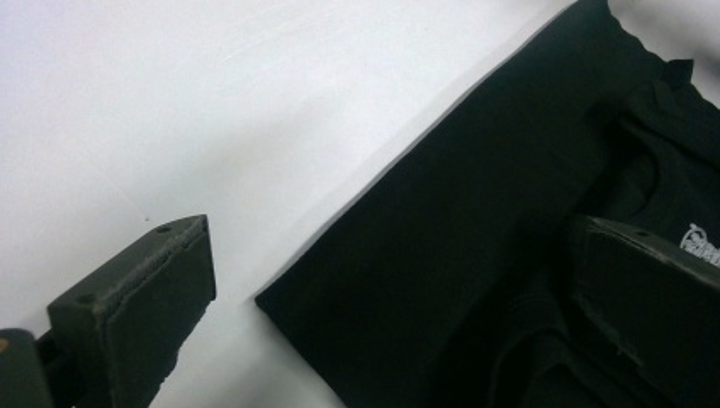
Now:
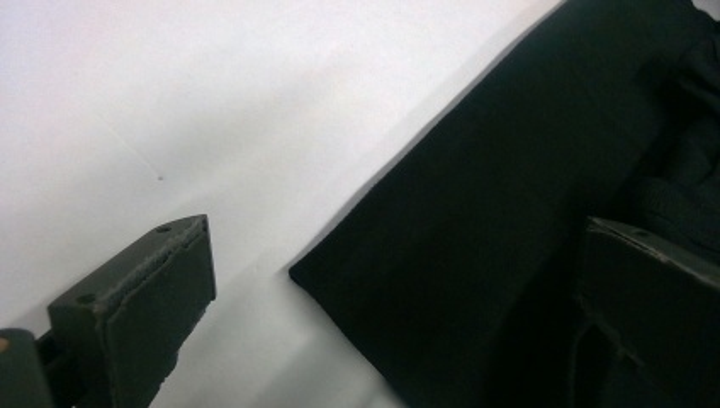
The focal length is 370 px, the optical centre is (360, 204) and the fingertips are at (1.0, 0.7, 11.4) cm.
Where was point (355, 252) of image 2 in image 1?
[313, 282]
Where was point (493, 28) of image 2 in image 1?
[451, 76]
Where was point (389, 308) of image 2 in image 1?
[342, 331]
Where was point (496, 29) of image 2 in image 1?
[454, 77]
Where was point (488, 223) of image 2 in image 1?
[436, 255]
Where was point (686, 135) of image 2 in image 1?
[625, 171]
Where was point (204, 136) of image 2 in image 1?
[186, 181]
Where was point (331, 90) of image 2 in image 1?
[301, 138]
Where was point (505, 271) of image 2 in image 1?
[450, 298]
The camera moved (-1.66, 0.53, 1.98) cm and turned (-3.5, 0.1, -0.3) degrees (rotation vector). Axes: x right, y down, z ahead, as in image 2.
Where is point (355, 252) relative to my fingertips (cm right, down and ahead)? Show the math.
In image 1: (313, 282)
Lens distortion: small
With the camera's turn undone = (313, 282) rotated by (3.5, -0.1, 0.3) degrees = (313, 258)
Disparity in x = 313 - 355 = -42 px
Pixels from centre = 313 - 360 = -47 px
Depth = (focal length * move right - pixels from centre * move ahead) / disparity = (370 * (-1.66) - (-47) * 1.98) / (-42) = (-614.2 - (-93.06)) / (-42) = -521.14 / (-42) = 12.4 cm
Right of the camera = (x - centre x) * depth / focal length = (355 - 360) * 12.4 / 370 = -0.2 cm
Down from the camera = (y - centre y) * depth / focal length = (252 - 204) * 12.4 / 370 = 1.6 cm
Offset = (right, down, depth) - fingertips = (-0.2, 1.6, 12.4) - (1.0, 0.7, 11.4) = (-1.2, 0.9, 1.0) cm
Between the fingers? maybe
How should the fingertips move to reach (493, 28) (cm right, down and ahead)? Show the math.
In image 1: (451, 76)
Lens distortion: small
With the camera's turn undone = (451, 76) rotated by (3.5, -0.1, 0.3) degrees = (453, 51)
Disparity in x = 453 - 493 = -40 px
Pixels from centre = 453 - 360 = 93 px
Depth = (focal length * move right - pixels from centre * move ahead) / disparity = (370 * (-1.66) - 93 * 1.98) / (-40) = (-614.2 - 184.14) / (-40) = -798.34 / (-40) = 20.0 cm
Right of the camera = (x - centre x) * depth / focal length = (493 - 360) * 20.0 / 370 = 7.2 cm
Down from the camera = (y - centre y) * depth / focal length = (28 - 204) * 20.0 / 370 = -9.5 cm
Offset = (right, down, depth) - fingertips = (7.2, -9.5, 20.0) - (1.0, 0.7, 11.4) = (6.2, -10.2, 8.6) cm
Between the fingers? no
